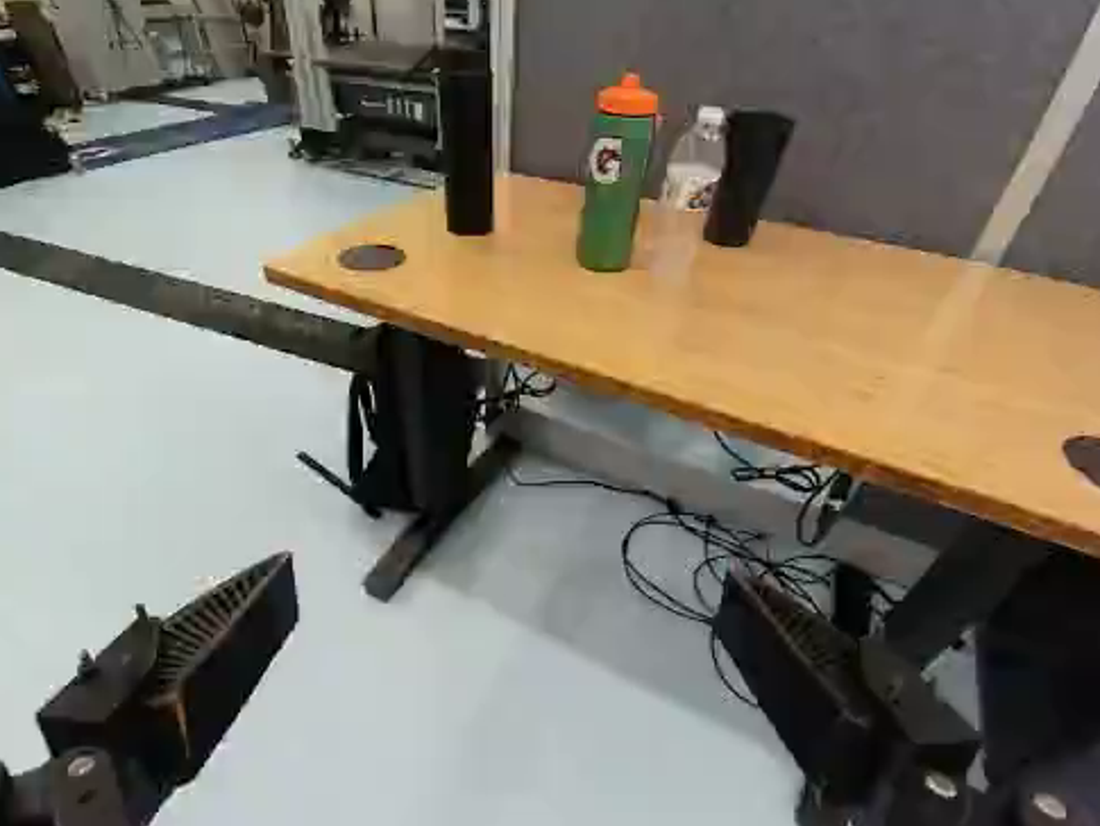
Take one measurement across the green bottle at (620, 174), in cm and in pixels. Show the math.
True span ≈ 7.1 cm
Endpoints: (587, 169), (645, 178)
Span in the image = sqrt((645 - 587)^2 + (178 - 169)^2) = 59 px
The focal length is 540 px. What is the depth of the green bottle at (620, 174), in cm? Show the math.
Distance = focal length * true span / span in the image = 540 * 7.1 / 59 = 65.0 cm
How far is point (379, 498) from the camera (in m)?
1.236
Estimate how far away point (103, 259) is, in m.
2.327
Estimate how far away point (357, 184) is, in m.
3.164
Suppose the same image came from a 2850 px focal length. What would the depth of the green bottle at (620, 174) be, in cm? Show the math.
Distance = focal length * true span / span in the image = 2850 * 7.1 / 59 = 343.0 cm
